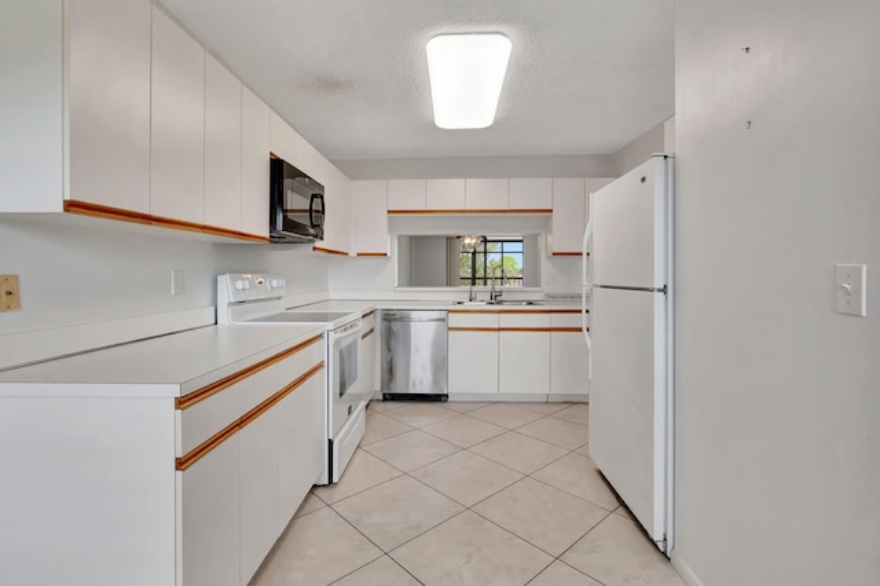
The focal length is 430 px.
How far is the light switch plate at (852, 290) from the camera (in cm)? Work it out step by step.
Edge pixels: (850, 264), (850, 315)
Real size ≈ 11.4 cm
Apparent size = 315 - 264 = 51 px
Depth = focal length * real size / apparent size = 430 * 11.4 / 51 = 96.1 cm
